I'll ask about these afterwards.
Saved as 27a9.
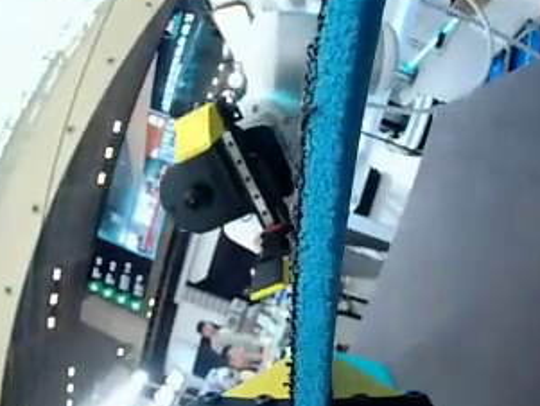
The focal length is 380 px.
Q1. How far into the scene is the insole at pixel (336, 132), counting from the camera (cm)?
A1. 5

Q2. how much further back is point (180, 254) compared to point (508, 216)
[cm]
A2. 576

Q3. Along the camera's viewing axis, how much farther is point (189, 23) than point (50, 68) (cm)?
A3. 102

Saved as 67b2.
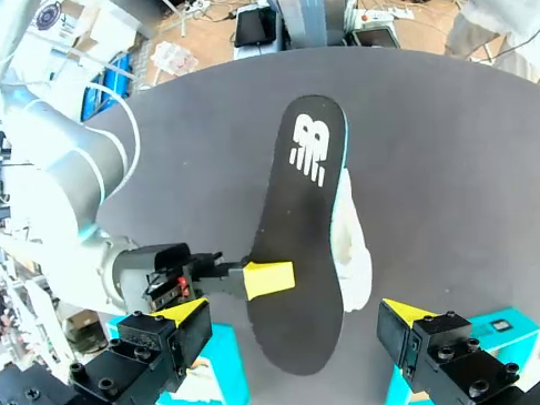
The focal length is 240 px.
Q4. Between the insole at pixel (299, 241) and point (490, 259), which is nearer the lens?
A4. insole at pixel (299, 241)

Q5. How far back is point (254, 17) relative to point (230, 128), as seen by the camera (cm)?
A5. 39

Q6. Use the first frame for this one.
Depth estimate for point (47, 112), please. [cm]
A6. 500

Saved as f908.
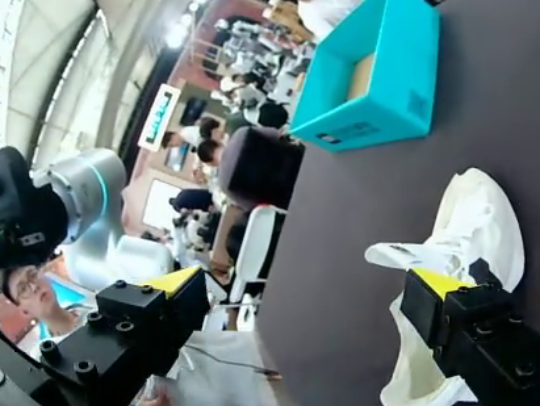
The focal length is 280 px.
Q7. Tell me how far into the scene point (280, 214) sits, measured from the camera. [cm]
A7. 152

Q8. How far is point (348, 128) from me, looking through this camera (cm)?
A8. 51

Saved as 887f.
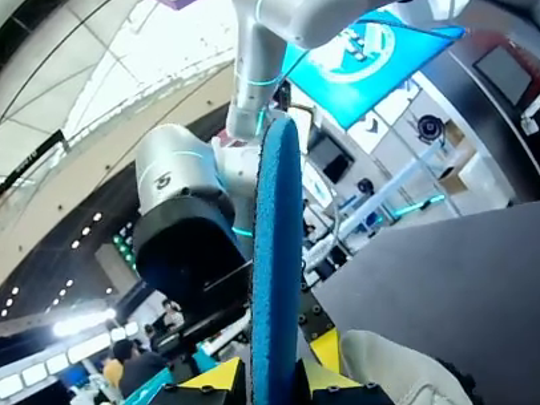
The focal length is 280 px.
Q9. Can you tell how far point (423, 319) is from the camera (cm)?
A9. 28

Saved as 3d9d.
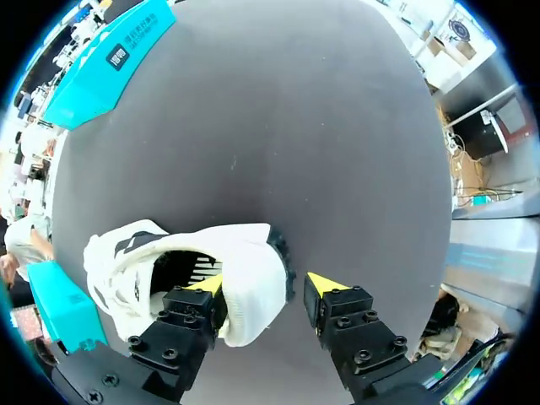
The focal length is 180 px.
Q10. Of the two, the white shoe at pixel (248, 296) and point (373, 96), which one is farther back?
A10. point (373, 96)

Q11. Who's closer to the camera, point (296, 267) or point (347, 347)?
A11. point (347, 347)

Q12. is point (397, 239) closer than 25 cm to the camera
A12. Yes.

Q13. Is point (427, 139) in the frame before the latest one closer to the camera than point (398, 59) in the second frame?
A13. No.

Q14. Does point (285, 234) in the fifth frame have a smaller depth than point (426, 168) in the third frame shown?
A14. Yes.

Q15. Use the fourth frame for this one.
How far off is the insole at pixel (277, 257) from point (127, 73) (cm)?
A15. 642

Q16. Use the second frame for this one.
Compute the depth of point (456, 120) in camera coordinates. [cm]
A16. 37

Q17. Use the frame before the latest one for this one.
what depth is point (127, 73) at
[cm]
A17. 499

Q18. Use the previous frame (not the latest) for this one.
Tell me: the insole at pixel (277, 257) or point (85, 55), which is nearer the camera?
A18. insole at pixel (277, 257)

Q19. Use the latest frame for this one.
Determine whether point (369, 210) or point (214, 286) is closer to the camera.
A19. point (214, 286)

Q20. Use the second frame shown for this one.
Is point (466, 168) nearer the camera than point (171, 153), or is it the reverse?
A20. point (466, 168)

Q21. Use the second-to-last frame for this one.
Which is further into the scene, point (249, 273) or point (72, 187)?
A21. point (72, 187)

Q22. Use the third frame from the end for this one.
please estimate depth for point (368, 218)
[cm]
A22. 52

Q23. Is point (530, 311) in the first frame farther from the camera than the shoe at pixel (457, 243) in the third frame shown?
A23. Yes.

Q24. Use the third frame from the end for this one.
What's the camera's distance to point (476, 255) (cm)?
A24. 22

